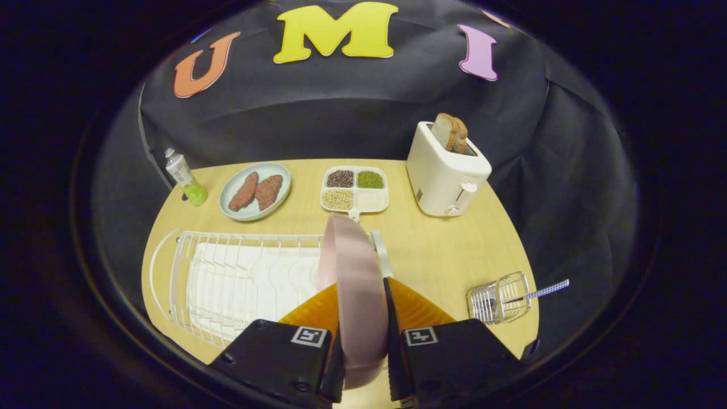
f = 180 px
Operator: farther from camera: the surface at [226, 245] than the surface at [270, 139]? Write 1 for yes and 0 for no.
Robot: 0
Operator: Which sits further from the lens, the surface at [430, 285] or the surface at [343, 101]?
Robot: surface at [343, 101]
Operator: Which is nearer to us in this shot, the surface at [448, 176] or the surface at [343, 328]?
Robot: surface at [343, 328]
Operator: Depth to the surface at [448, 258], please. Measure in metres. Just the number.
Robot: 0.358
